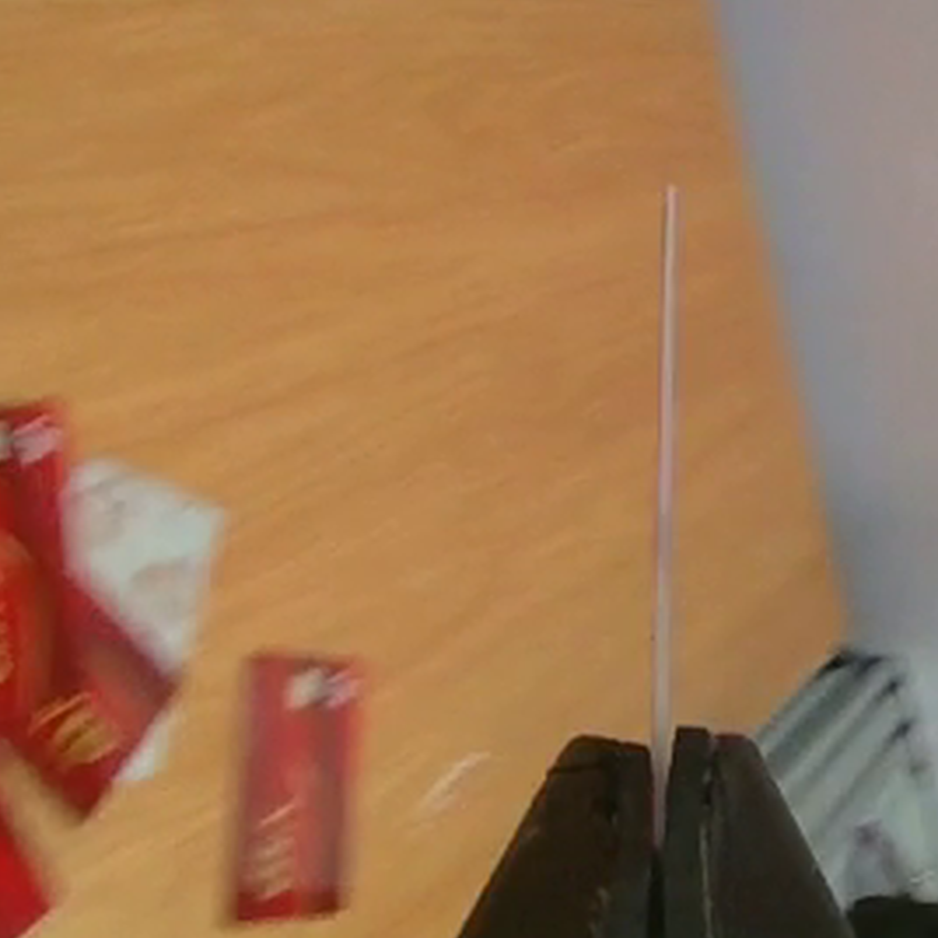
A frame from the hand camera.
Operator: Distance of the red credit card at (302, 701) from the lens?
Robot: I'd say 468mm.
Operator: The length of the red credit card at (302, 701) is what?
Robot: close to 84mm
